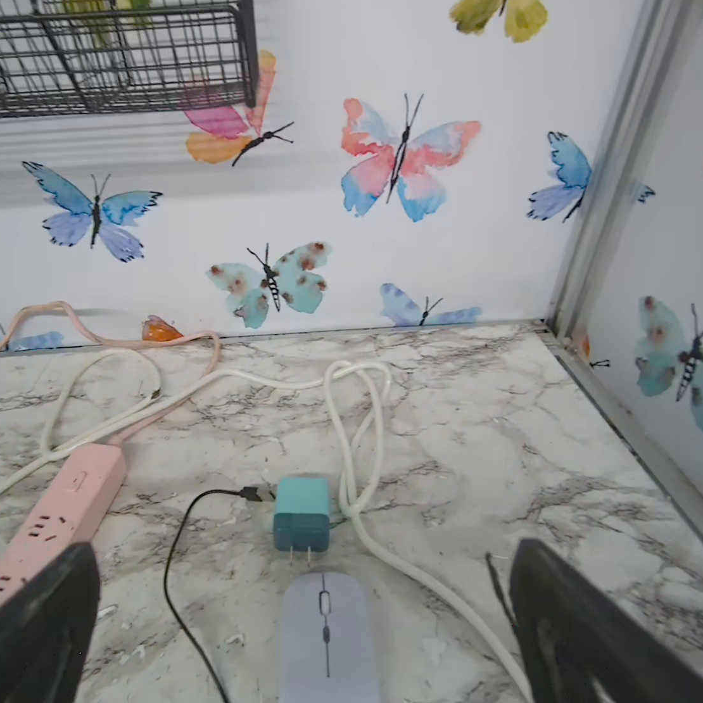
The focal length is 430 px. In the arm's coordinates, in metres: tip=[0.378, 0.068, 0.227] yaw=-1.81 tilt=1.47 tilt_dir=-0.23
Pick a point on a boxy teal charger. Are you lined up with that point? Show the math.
Boxy teal charger: pixel (300, 513)
Going straight down, the gripper lands: below the image
Offset right in the image ≈ -0.005 m
Offset up in the image ≈ 0.141 m
Image right, in the arm's axes = (cos(yaw), sin(yaw)) = (cos(-1.81), sin(-1.81)) = (-0.237, -0.972)
Image up, in the arm's axes = (-sin(yaw), cos(yaw)) = (0.972, -0.237)
Move = offset right × image right + offset up × image up = -0.005 × (-0.237, -0.972) + 0.141 × (0.972, -0.237) = (0.138, -0.029) m
New position = tip + move = (0.378, 0.068) + (0.138, -0.029) = (0.516, 0.039) m
Distance to move = √(0.138² + (-0.029)²) = 0.141 m
Lined up (within 0.02 m)? 0.141 ≥ 0.02, so no
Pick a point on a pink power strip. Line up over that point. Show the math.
Pink power strip: pixel (64, 519)
Going straight down, the gripper lands: below the image
Offset right in the image ≈ -0.180 m
Offset up in the image ≈ 0.138 m
Image right, in the arm's axes = (cos(yaw), sin(yaw)) = (cos(-1.81), sin(-1.81)) = (-0.237, -0.972)
Image up, in the arm's axes = (-sin(yaw), cos(yaw)) = (0.972, -0.237)
Move = offset right × image right + offset up × image up = -0.180 × (-0.237, -0.972) + 0.138 × (0.972, -0.237) = (0.177, 0.142) m
New position = tip + move = (0.378, 0.068) + (0.177, 0.142) = (0.555, 0.210) m
Distance to move = √(0.177² + 0.142²) = 0.227 m
Already lined up (within 0.02 m)? 0.227 ≥ 0.02, so no
